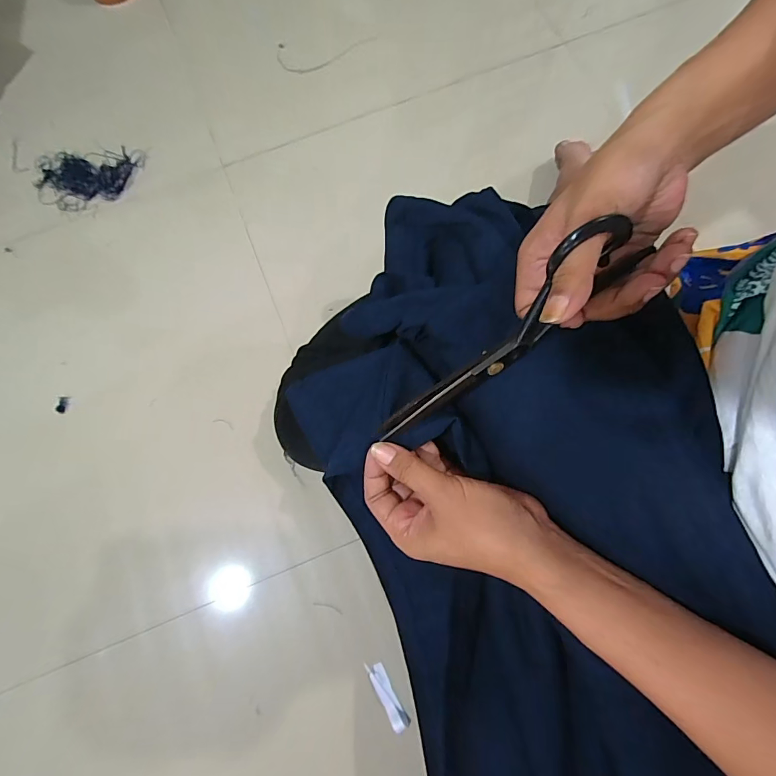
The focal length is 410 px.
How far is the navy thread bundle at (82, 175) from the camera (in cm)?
63.9
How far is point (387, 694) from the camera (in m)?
0.47
